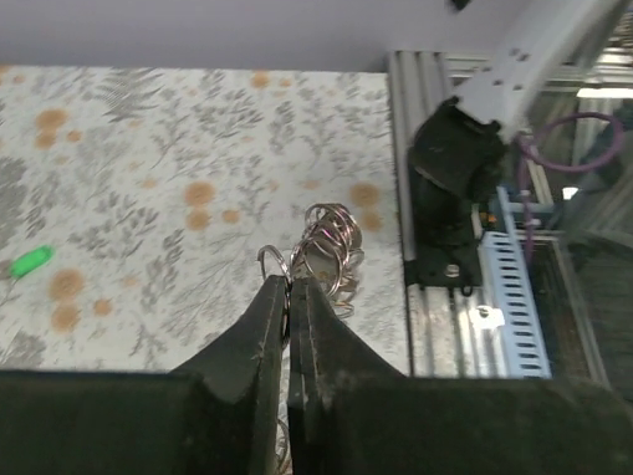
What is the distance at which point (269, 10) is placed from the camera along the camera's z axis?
2.303 ft

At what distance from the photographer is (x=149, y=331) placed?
48.8 cm

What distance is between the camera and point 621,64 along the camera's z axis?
750 mm

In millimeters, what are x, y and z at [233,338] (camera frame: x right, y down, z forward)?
(-16, 19, 93)

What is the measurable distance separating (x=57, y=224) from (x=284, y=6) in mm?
438

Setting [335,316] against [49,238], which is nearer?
[335,316]

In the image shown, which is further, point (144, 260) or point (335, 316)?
point (144, 260)

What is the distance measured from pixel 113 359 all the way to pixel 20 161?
0.325 m

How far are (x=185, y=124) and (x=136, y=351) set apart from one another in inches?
12.79

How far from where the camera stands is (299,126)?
0.659 meters

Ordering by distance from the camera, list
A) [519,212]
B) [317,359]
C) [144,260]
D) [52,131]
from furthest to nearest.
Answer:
[52,131] → [519,212] → [144,260] → [317,359]

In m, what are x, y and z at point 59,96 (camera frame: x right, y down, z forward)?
(-0.379, -0.208, 0.688)

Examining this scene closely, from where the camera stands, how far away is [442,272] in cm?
52.5

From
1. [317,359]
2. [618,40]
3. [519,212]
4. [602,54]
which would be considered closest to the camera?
[317,359]

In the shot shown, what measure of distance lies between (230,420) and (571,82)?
0.825 meters

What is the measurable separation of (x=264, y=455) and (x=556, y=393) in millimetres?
35

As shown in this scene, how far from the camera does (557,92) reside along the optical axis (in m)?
0.720

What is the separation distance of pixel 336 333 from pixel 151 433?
0.068 m

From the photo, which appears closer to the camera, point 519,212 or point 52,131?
point 519,212

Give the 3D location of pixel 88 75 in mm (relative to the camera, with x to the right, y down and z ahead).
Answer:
(-348, -248, 715)

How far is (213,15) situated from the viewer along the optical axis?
0.709m

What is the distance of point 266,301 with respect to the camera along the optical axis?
116 mm

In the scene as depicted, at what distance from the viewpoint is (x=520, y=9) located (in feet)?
2.297
